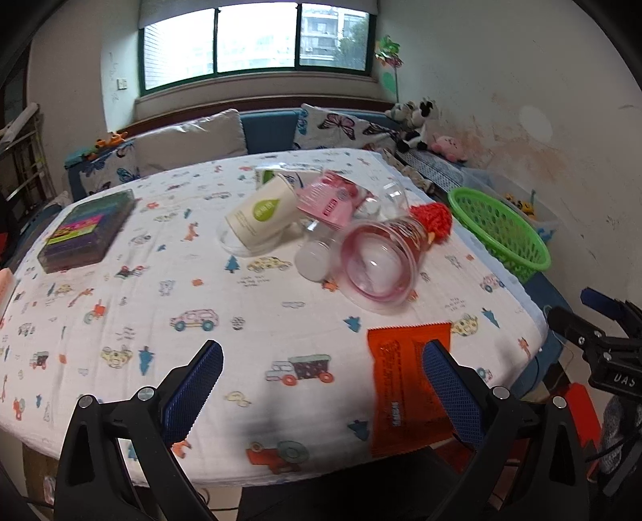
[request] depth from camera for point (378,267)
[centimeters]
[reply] About 23.2 centimeters.
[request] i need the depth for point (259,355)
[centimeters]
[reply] About 20.5 centimeters.
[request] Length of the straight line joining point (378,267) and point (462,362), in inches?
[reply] About 5.1 inches.
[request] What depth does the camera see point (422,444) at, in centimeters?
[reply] About 13.8 centimeters.
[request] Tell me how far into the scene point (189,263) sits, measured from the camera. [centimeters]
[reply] About 28.7 centimeters.
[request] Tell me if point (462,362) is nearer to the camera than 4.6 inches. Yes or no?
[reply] No.
